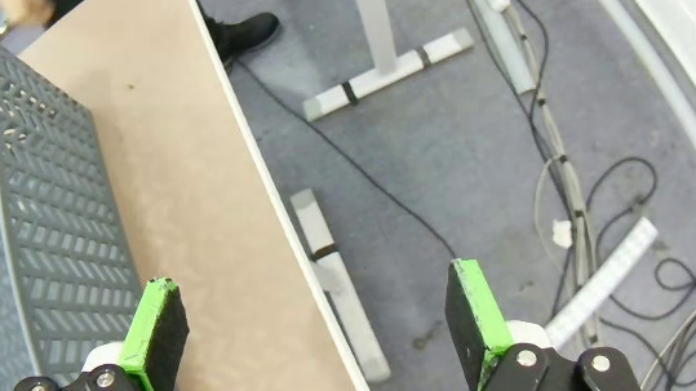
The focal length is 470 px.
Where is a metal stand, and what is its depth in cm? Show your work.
Location: (327, 261)
Edges: (296, 193), (379, 381)
Span in pixels = √((379 - 296)² + (381 - 193)²) = 206 px
Actual span ≈ 52.3 cm
Distance = focal length × actual span / span in pixels = 470 × 52.3 / 206 = 119.3 cm
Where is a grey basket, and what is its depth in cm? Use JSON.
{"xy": [25, 281], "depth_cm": 19.8}
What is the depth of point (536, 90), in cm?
115.6
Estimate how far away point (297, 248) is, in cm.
29.8
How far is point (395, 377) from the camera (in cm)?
106.9
